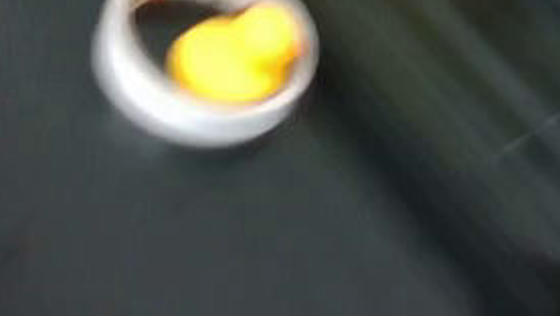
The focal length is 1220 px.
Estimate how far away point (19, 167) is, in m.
0.483
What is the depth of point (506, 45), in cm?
63.7
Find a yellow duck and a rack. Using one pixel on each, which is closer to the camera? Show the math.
Yellow duck: pixel (233, 57), depth ≈ 52.9 cm
Rack: pixel (556, 77), depth ≈ 63.9 cm
Compare the depths: 52.9 < 63.9
Answer: yellow duck
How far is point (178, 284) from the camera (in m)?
0.481
